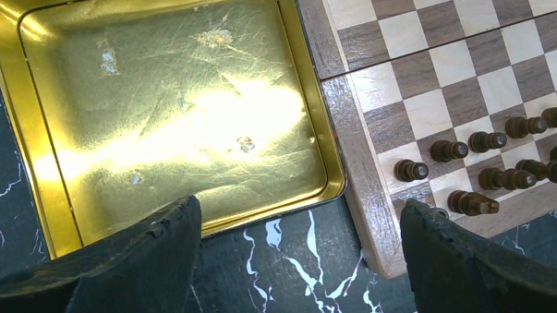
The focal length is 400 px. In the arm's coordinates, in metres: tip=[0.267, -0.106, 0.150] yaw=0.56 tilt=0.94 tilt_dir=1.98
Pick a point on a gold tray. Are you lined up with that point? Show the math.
Gold tray: pixel (10, 99)
Where the gripper would land if lowered straight down: (263, 193)
Offset right in the image ≈ -0.143 m
Offset up in the image ≈ 0.053 m
Image right, in the arm's axes = (cos(yaw), sin(yaw)) = (cos(0.56), sin(0.56)) = (0.847, 0.531)
Image up, in the arm's axes = (-sin(yaw), cos(yaw)) = (-0.531, 0.847)
Move = offset right × image right + offset up × image up = -0.143 × (0.847, 0.531) + 0.053 × (-0.531, 0.847) = (-0.149, -0.031) m
Target = tip + move = (0.267, -0.106) + (-0.149, -0.031) = (0.118, -0.137) m
Length of the move = √((-0.149)² + (-0.031)²) = 0.152 m
Lined up (within 0.02 m)? 0.152 ≥ 0.02, so no
